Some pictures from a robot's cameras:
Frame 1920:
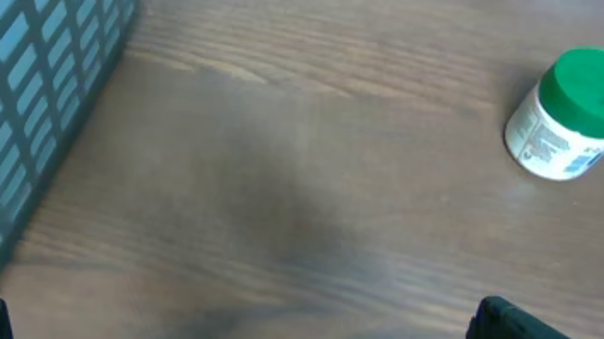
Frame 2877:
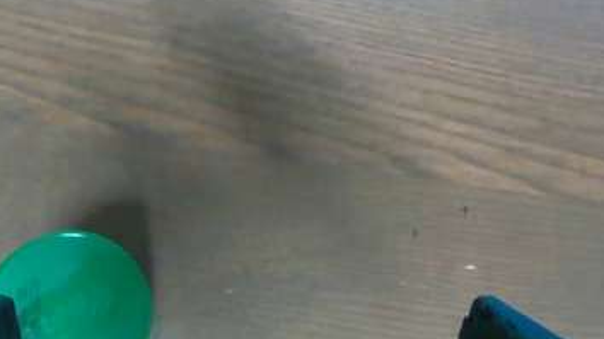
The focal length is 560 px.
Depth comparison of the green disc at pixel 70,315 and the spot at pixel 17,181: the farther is the spot at pixel 17,181.
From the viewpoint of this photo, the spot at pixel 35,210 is 292 millimetres away.
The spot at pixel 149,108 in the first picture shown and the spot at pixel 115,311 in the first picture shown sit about 164 millimetres from each other.
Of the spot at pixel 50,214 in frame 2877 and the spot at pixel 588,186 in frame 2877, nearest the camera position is the spot at pixel 50,214 in frame 2877.
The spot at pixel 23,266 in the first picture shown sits 359 millimetres from the camera.
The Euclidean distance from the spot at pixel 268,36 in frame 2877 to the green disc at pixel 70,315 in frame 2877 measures 228 millimetres.
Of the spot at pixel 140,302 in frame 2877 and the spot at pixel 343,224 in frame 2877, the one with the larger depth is the spot at pixel 343,224 in frame 2877.
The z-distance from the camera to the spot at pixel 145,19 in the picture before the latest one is 485 millimetres.
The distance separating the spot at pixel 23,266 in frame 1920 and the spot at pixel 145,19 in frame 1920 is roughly 243 millimetres.
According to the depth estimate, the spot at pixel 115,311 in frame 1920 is 354 millimetres from the camera.
